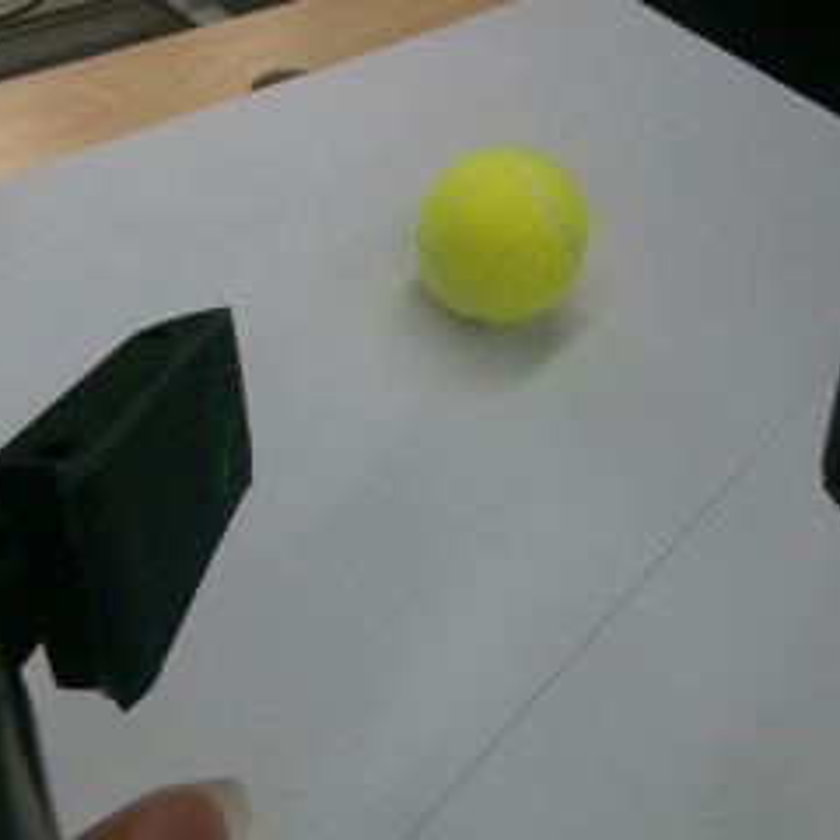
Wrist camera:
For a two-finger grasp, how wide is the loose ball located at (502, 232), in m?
0.064 m.
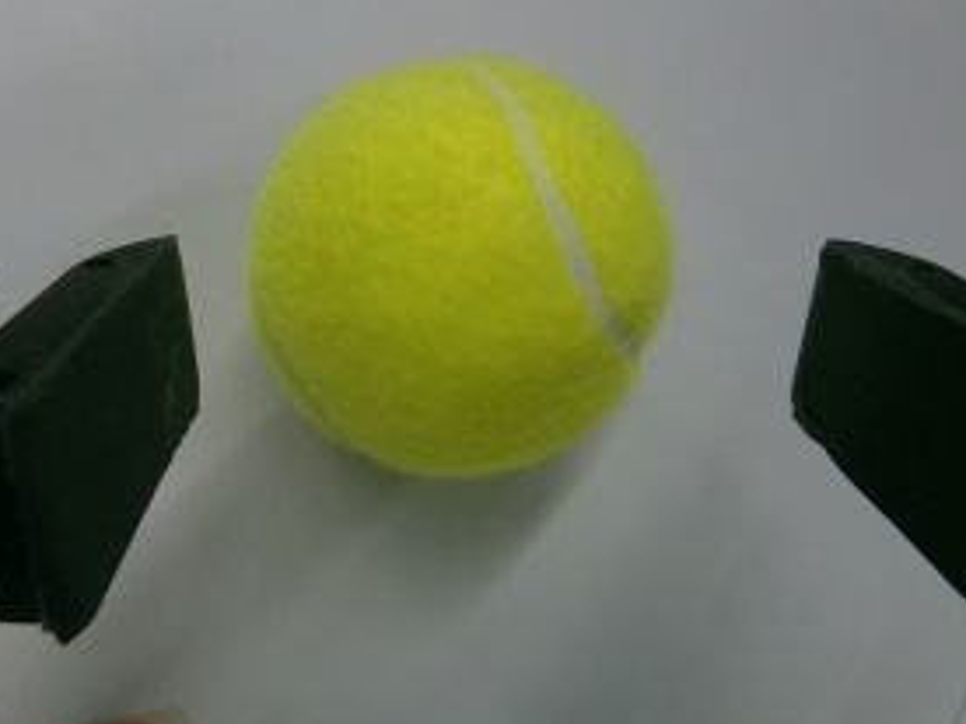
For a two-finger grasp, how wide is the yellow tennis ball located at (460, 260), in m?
0.060 m.
